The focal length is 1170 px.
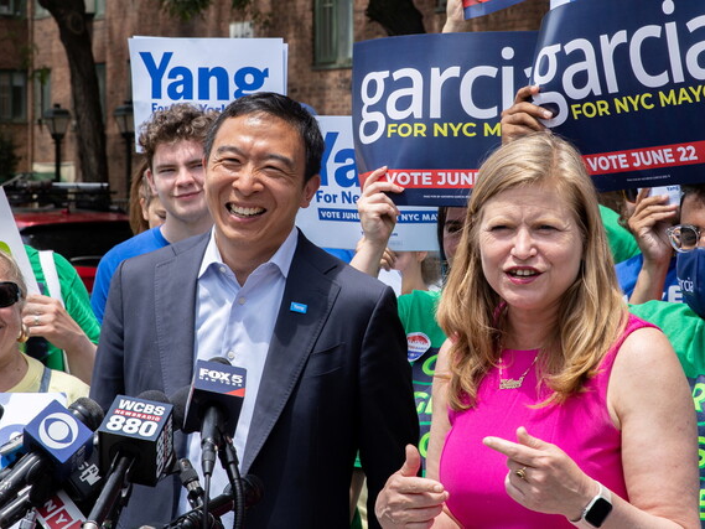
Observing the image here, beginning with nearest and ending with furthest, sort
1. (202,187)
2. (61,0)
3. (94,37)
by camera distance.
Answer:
(202,187) → (61,0) → (94,37)

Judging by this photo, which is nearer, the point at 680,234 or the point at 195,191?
the point at 680,234

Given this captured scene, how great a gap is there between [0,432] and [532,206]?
194cm

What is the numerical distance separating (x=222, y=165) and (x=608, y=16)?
147 cm

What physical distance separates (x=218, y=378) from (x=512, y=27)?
58.0ft

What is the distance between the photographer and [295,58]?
25.9 meters

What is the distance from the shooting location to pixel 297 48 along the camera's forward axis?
25815 mm

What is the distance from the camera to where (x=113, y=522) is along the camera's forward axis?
2.37 metres

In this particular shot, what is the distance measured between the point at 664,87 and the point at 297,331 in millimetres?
1539

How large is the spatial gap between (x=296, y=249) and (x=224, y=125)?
44 cm

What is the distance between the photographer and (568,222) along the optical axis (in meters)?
2.98

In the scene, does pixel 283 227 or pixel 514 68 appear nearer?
pixel 283 227

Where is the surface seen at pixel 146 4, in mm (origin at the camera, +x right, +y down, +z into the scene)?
(-5150, -6516, 29399)

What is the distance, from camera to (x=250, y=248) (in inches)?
142

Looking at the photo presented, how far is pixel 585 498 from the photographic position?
2538 mm

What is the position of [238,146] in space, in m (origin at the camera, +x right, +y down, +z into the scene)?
(-0.35, -0.36, 3.56)

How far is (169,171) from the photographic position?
5430 mm

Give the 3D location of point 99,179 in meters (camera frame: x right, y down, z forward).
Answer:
(-5.24, -1.77, 24.34)

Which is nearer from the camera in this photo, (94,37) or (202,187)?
(202,187)

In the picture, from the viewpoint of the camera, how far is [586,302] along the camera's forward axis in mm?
2942

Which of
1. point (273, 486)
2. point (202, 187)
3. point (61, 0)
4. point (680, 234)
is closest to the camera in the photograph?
point (273, 486)

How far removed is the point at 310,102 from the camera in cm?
2548

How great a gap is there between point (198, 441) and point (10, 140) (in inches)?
1315
